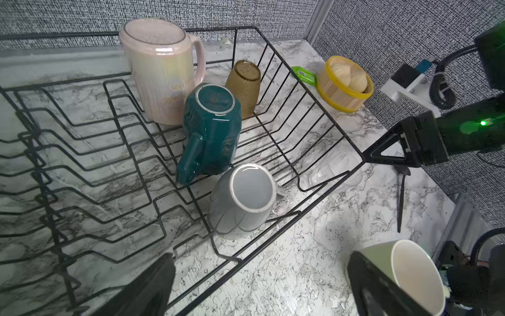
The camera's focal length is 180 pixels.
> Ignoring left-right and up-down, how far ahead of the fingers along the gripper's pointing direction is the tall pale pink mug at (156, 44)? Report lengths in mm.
186 millimeters
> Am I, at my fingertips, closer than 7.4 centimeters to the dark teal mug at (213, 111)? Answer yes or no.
no
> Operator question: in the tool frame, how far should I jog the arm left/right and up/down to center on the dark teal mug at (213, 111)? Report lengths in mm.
left 51 millimeters, then up 45 millimeters
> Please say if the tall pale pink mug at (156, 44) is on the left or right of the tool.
left
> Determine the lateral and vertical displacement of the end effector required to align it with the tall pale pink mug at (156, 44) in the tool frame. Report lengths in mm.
left 122 millimeters, then up 110 millimeters
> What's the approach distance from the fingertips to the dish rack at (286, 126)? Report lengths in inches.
13.4 inches
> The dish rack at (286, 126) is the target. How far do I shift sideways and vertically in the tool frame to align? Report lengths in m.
right 0.068 meters, then down 0.032 meters
